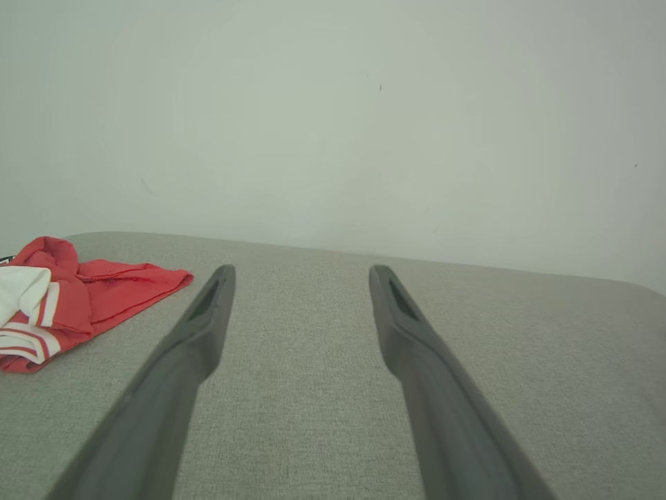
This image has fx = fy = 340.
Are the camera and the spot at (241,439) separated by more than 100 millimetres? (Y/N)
Y
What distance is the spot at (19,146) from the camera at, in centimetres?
51.0
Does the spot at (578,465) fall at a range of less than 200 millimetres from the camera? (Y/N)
N
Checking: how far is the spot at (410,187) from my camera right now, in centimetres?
65.1
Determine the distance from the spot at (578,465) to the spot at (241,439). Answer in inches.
10.1
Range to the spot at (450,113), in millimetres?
600
